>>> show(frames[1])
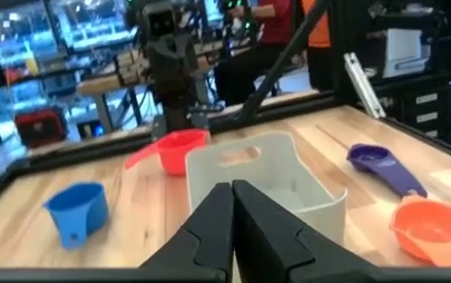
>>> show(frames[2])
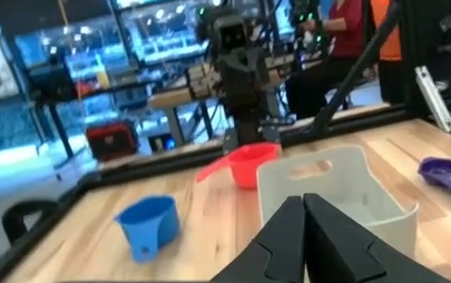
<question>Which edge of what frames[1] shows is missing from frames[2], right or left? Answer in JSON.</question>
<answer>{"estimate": "right"}</answer>
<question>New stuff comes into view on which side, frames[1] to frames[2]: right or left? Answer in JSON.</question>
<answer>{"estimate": "left"}</answer>
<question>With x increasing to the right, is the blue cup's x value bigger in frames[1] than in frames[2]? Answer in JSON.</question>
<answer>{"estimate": "no"}</answer>
